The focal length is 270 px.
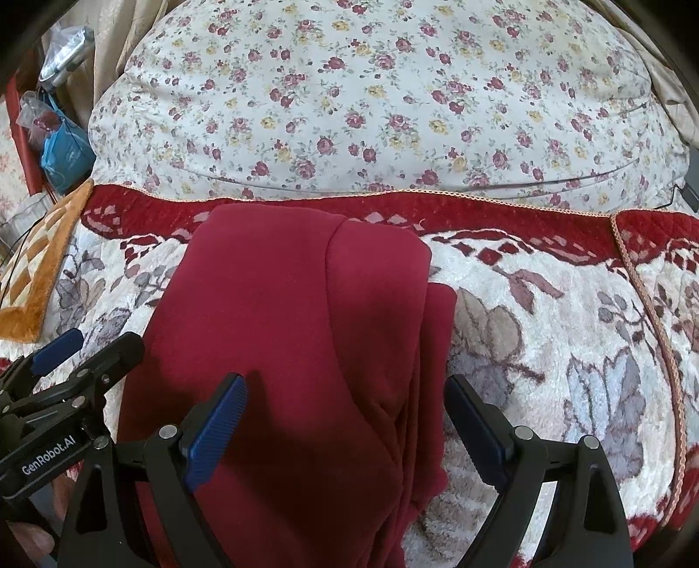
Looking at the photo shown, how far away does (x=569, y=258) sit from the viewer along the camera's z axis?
24.7 centimetres

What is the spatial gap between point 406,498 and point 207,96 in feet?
2.01

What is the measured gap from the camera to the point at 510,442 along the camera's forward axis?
0.06 metres

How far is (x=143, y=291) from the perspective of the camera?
0.854 ft

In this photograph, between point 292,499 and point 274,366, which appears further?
point 274,366

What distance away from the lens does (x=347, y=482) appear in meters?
0.09

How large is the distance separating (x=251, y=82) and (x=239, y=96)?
3.4cm

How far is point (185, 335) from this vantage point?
0.434 ft

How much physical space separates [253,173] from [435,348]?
15.61 inches

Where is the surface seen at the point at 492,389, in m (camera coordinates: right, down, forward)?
(0.100, 0.060, 0.157)

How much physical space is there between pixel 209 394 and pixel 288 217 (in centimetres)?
13.1

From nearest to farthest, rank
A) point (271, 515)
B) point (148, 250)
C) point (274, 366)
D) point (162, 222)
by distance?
point (271, 515) < point (274, 366) < point (148, 250) < point (162, 222)

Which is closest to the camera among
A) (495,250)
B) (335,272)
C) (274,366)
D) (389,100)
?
(274,366)

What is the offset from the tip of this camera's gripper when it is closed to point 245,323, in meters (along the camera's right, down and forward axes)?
(-0.054, -0.025, 0.007)

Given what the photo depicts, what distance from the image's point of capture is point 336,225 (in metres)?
0.18

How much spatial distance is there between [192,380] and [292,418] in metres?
0.06

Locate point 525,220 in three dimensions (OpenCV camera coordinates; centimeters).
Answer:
(26.0, -11.5, 31.1)

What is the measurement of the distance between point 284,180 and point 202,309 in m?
0.31

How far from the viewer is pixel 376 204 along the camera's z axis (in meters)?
0.35

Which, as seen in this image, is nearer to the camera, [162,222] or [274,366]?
[274,366]

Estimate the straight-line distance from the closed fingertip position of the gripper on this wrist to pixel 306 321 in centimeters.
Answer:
3.4

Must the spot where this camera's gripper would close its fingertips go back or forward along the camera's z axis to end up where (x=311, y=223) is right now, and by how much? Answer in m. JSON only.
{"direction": "forward", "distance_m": 0.052}

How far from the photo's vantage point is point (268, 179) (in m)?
0.39

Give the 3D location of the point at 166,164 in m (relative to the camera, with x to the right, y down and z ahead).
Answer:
(-0.355, -0.272, 0.394)

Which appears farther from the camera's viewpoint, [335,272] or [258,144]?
[258,144]

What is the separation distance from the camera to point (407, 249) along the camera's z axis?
0.16 meters

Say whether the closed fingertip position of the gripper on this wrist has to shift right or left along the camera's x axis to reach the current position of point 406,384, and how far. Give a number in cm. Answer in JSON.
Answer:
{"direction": "right", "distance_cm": 2.7}
